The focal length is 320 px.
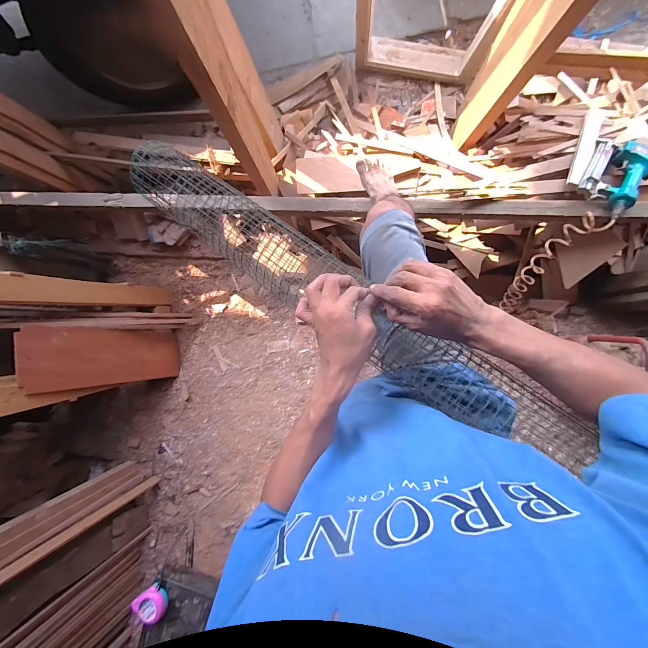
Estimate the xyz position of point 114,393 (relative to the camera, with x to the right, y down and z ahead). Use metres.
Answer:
(-1.111, 0.368, 1.700)

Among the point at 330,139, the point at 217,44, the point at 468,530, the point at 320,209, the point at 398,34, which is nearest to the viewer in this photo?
the point at 468,530

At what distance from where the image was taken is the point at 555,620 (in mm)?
165

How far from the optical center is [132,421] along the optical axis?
153.4 cm

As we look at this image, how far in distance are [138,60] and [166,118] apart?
244 mm

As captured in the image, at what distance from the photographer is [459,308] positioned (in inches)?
14.08

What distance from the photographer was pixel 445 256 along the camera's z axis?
49.55 inches

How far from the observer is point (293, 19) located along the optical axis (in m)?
1.525

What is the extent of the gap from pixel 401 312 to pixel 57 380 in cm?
126.6

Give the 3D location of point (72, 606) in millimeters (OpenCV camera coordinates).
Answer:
(-928, 1044, 1180)

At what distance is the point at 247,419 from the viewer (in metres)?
1.453

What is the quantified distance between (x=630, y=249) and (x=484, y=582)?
140.5 cm

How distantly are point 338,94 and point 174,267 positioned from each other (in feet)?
3.638

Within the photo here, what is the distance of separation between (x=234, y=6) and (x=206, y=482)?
2.194 m

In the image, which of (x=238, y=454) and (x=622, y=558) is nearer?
(x=622, y=558)

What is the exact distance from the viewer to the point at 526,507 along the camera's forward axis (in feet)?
0.777

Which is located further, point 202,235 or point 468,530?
point 202,235

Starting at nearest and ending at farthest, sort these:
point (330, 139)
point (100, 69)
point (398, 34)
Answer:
1. point (330, 139)
2. point (100, 69)
3. point (398, 34)

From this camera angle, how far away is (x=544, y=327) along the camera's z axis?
4.341 feet

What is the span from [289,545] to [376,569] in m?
0.085

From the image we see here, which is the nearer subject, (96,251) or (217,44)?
(217,44)

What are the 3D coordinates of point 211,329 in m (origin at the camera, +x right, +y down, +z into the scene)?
(-0.549, 0.025, 1.563)

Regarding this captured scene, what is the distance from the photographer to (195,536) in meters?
1.456
